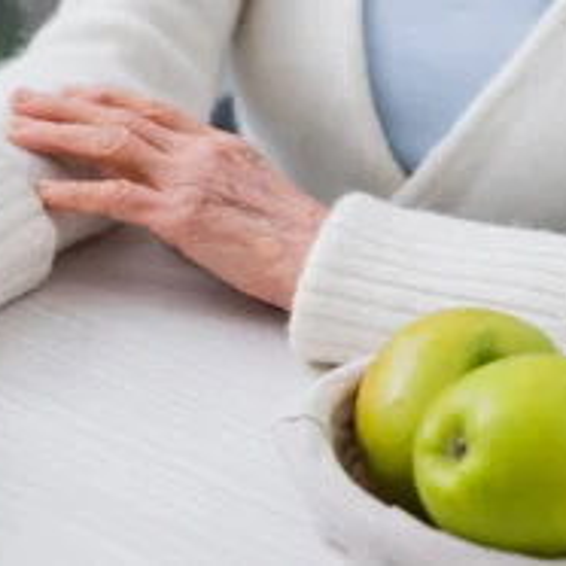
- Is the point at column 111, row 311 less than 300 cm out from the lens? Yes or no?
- yes
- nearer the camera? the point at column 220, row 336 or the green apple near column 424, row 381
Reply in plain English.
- Out of the point at column 220, row 336 and the green apple near column 424, row 381, closest to the camera is the green apple near column 424, row 381.
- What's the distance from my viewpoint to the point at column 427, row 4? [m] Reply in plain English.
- Relative to the camera, the point at column 427, row 4 sits at a depth of 1.520 m.
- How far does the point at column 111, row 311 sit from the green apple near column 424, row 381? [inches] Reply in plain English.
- Measured in 3D, the distance from the green apple near column 424, row 381 to the point at column 111, row 311 is 12.4 in.
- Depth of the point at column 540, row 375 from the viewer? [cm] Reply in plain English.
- In camera coordinates, the point at column 540, row 375 has a depth of 107.9 cm.
